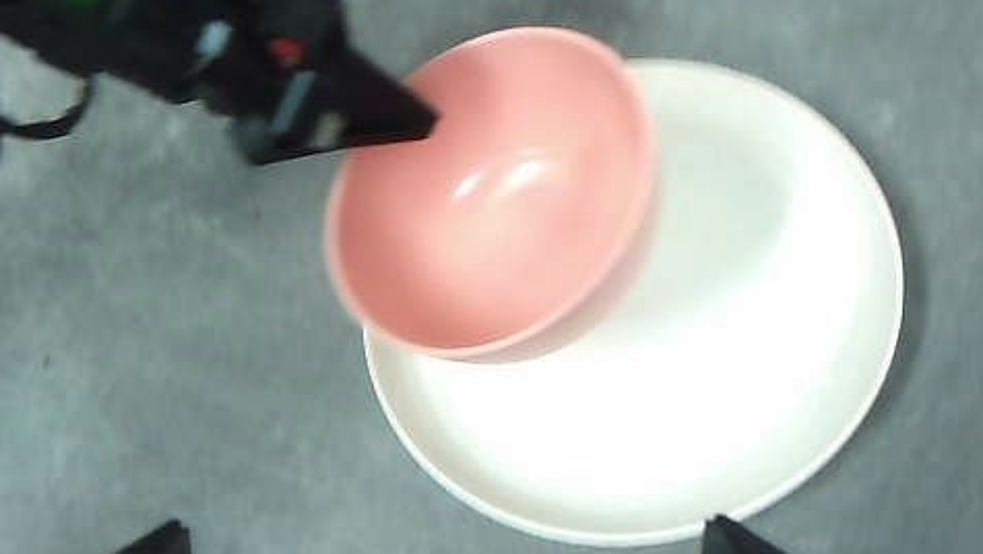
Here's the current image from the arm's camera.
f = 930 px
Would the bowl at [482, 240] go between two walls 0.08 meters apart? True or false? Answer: false
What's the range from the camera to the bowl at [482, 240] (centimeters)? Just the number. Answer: 36.6
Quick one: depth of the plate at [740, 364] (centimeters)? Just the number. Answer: 35.1
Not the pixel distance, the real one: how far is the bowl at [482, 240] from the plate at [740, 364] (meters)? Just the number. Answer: 0.109
